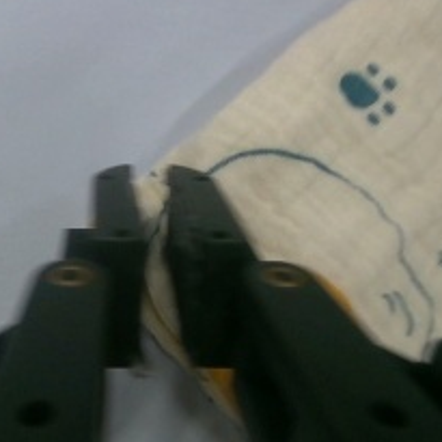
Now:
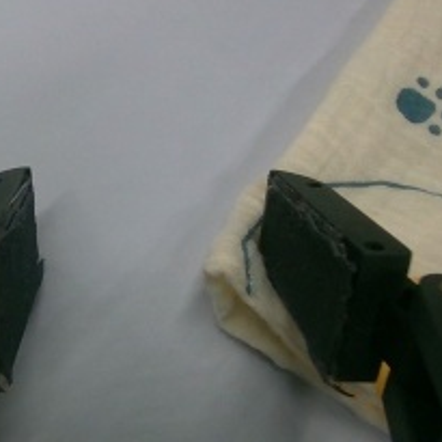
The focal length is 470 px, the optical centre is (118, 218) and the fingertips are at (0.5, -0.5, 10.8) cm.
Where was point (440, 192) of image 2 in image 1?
[362, 187]
